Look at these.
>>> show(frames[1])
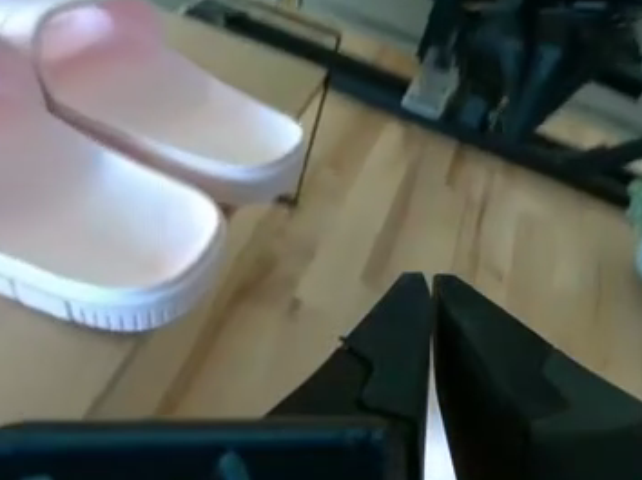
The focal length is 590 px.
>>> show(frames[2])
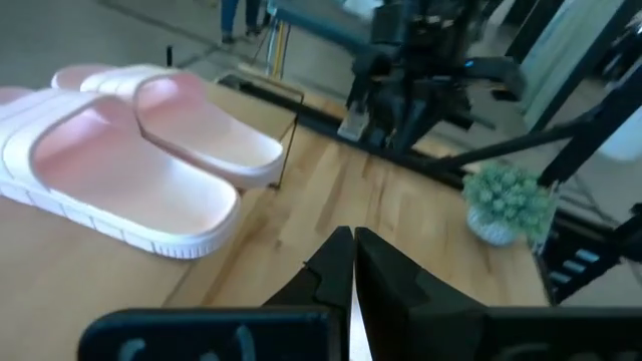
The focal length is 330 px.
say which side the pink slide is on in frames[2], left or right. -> left
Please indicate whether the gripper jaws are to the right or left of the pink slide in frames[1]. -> right
